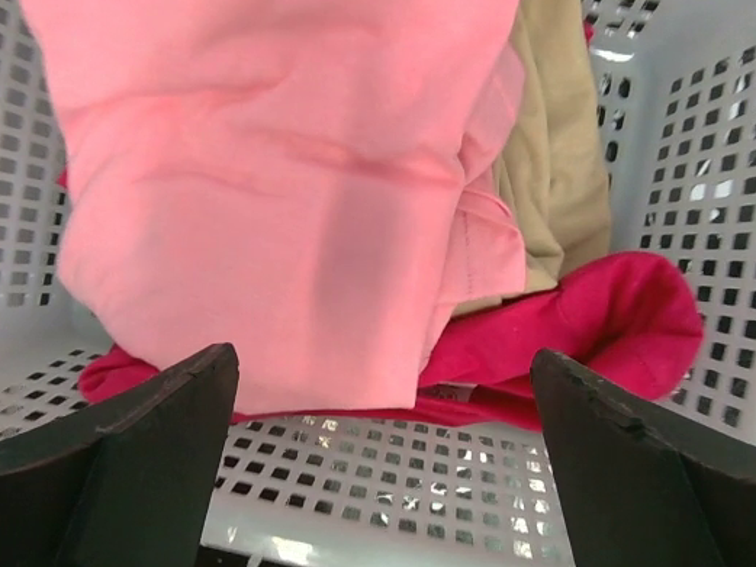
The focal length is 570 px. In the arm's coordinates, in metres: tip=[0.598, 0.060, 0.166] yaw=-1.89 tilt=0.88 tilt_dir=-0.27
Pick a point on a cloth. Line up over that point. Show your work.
Cloth: pixel (269, 109)
Spot straight below the gripper: (398, 341)
Gap right in the image ~ -0.050 m
Gap up in the image ~ 0.088 m
Image right, in the arm's axes = (cos(yaw), sin(yaw)) = (cos(-1.89), sin(-1.89)) = (-0.314, -0.949)
Image up, in the arm's axes = (-sin(yaw), cos(yaw)) = (0.949, -0.314)
Move = gap right * image right + gap up * image up = -0.050 * (-0.314, -0.949) + 0.088 * (0.949, -0.314) = (0.099, 0.020) m
Target = tip + move = (0.598, 0.060) + (0.099, 0.020) = (0.697, 0.080) m
Distance to move = sqrt(0.099**2 + 0.020**2) = 0.101 m
Lined up before the move (within 0.02 m)? 0.101 >= 0.02, so no
